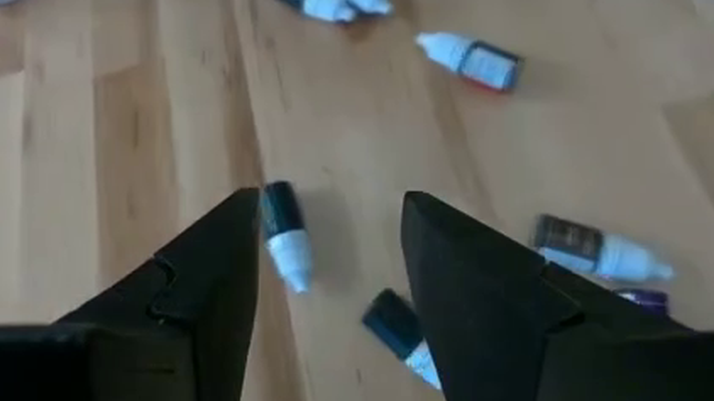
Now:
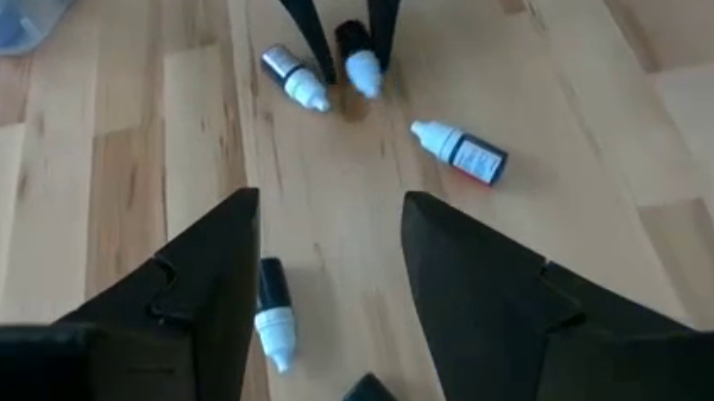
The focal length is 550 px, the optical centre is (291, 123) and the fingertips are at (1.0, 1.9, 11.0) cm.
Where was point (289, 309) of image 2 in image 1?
[303, 232]
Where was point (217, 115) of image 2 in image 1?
[217, 47]
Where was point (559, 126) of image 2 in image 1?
[575, 25]
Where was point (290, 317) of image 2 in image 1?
[304, 239]
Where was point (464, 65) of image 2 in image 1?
out of view
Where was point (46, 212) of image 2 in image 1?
[53, 159]
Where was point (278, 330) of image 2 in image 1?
[292, 253]
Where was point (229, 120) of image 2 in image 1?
[229, 51]
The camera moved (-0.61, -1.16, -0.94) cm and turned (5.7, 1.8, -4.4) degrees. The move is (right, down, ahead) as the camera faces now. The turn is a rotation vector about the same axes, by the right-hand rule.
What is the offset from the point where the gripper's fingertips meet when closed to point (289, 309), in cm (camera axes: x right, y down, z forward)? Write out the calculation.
In image 1: (303, 232)
Lens distortion: small
Without the rotation = (303, 232) rotated by (-5.7, -1.8, 4.4) degrees = (275, 290)
Shift in y = 290 - 309 = -19 px
Pixels from centre = 290 - 123 = 167 px
Depth = (focal length * move down - pixels from centre * move ahead) / shift = (550 * (-1.16) - 167 * (-0.94)) / (-19) = (-638 - (-156.98)) / (-19) = -481.02 / (-19) = 25.3 cm
Right of the camera = (x - centre x) * depth / focal length = (289 - 291) * 25.3 / 550 = -0.1 cm
Down from the camera = (y - centre y) * depth / focal length = (309 - 123) * 25.3 / 550 = 8.6 cm
From the fingertips = (right, down, depth) - fingertips = (-0.1, 8.6, 25.3) - (1.0, 1.9, 11.0) = (-1.1, 6.7, 14.3) cm
Would closing now pinch that exact spot? no
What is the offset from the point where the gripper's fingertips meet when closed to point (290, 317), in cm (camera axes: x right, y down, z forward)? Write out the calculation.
In image 1: (304, 239)
Lens distortion: small
Without the rotation = (304, 239) rotated by (-5.7, -1.8, 4.4) degrees = (276, 298)
Shift in y = 298 - 317 = -19 px
Pixels from centre = 298 - 123 = 175 px
Depth = (focal length * move down - pixels from centre * move ahead) / shift = (550 * (-1.16) - 175 * (-0.94)) / (-19) = (-638 - (-164.5)) / (-19) = -473.5 / (-19) = 24.9 cm
Right of the camera = (x - centre x) * depth / focal length = (290 - 291) * 24.9 / 550 = 0.0 cm
Down from the camera = (y - centre y) * depth / focal length = (317 - 123) * 24.9 / 550 = 8.8 cm
From the fingertips = (right, down, depth) - fingertips = (0.0, 8.8, 24.9) - (1.0, 1.9, 11.0) = (-1.0, 6.9, 13.9) cm
Would closing now pinch that exact spot? no
